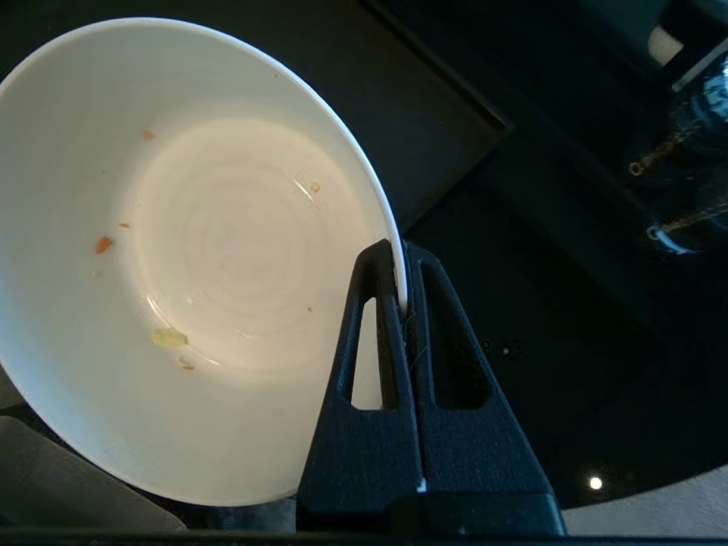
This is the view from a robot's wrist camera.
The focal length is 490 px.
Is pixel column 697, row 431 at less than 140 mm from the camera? no
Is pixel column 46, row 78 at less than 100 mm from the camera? no
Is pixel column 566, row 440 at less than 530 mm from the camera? yes
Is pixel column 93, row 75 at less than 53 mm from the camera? no
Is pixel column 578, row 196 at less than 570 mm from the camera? yes
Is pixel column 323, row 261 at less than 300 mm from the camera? yes
